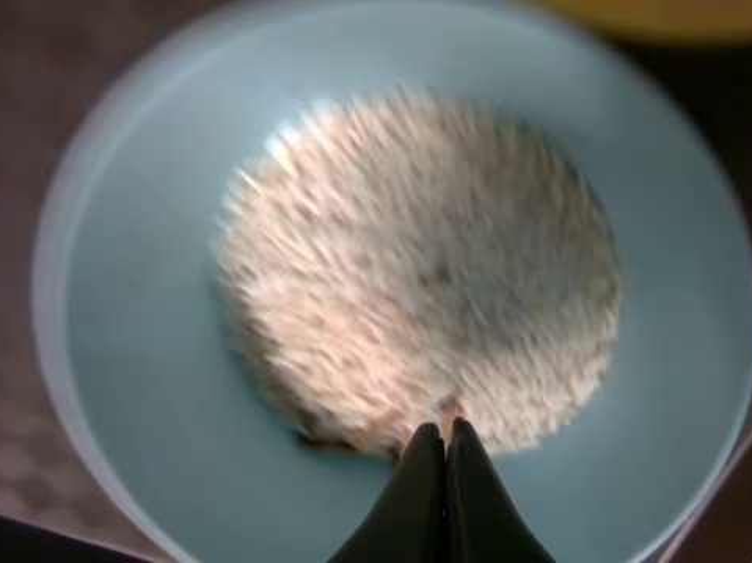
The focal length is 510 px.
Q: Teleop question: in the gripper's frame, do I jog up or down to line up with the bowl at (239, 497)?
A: down
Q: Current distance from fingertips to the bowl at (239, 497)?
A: 6.0cm
